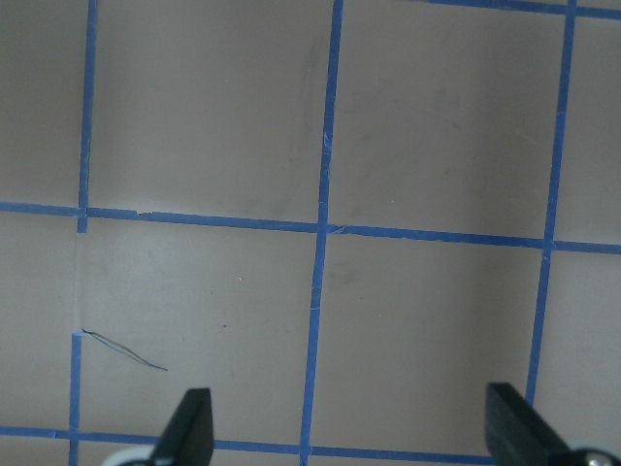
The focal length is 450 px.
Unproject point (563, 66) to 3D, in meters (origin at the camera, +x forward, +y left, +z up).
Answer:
(0.458, -0.256, 0.170)

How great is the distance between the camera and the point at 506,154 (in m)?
0.465

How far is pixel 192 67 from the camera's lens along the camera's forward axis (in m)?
0.452

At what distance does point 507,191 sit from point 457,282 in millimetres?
108

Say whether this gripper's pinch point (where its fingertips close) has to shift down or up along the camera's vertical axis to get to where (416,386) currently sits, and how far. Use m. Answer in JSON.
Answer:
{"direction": "down", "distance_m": 0.107}

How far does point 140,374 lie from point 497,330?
38.1 cm

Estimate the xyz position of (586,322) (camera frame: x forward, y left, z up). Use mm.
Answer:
(481, -293, -96)

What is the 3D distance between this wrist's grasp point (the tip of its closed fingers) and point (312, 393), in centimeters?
34.1

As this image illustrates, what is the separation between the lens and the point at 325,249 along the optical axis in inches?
18.49

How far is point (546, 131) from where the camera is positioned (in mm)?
464

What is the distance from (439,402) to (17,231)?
1.563 ft

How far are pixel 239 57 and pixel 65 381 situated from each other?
0.382 meters

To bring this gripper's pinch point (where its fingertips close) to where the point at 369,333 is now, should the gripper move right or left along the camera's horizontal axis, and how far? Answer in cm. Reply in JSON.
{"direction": "right", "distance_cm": 4.8}

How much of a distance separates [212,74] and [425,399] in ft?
1.330

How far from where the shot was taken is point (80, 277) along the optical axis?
467 mm

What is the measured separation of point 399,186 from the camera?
1.527ft

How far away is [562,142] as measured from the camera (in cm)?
46.5

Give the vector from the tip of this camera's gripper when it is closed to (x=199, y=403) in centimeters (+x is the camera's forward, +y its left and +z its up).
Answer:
(-2.7, 4.5, 0.8)

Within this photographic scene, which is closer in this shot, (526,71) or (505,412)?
(505,412)

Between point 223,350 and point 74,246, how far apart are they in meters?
0.188

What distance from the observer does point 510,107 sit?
0.461 meters

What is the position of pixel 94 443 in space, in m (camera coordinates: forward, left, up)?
(0.481, 0.233, -0.225)

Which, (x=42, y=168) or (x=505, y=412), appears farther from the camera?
(x=42, y=168)

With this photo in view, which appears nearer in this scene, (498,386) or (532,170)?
(498,386)

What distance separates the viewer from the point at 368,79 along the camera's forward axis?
456 millimetres
